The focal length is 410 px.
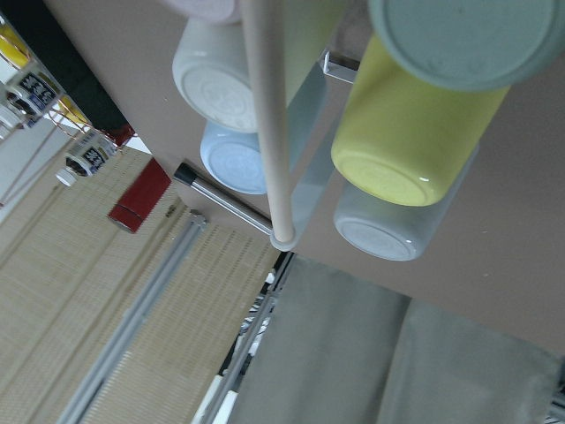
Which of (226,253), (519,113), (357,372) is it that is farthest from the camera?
(226,253)

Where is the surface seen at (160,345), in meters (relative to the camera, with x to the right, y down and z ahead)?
(-0.390, 0.418, 1.307)

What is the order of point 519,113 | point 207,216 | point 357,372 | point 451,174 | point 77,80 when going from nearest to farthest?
point 451,174, point 519,113, point 77,80, point 207,216, point 357,372

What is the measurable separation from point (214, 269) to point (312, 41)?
1282 mm

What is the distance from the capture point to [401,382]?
1.163 meters

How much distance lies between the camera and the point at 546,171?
0.350 meters

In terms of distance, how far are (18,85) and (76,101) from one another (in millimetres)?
84

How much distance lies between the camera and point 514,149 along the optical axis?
0.347m

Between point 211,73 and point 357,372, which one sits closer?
point 211,73

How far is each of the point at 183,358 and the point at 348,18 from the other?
1.202 m

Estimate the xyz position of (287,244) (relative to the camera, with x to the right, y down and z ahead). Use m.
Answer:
(0.003, 0.020, 0.279)

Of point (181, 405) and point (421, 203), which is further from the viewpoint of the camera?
point (181, 405)

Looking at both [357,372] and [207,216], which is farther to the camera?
[357,372]

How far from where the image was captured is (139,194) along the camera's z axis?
800 mm

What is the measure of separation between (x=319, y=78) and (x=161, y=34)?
10.44 inches

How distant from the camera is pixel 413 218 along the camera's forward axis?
0.225m

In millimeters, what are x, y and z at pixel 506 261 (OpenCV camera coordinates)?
(269, 56, 495)

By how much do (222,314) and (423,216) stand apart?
119.7cm

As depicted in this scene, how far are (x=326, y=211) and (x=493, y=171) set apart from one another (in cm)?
26.8

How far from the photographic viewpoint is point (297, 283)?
1.405m

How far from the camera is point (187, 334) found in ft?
4.331

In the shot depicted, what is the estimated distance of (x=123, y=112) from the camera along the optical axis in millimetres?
656

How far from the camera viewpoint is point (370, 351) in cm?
123.4
